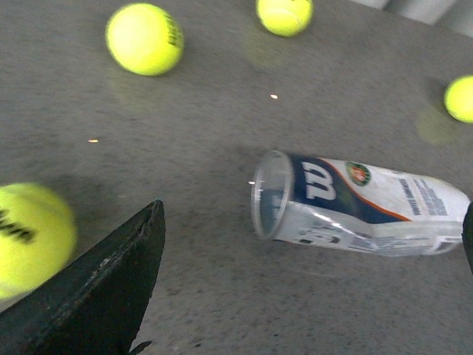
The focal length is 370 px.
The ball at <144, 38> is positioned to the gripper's left.
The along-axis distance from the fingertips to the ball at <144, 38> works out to 0.257 m.
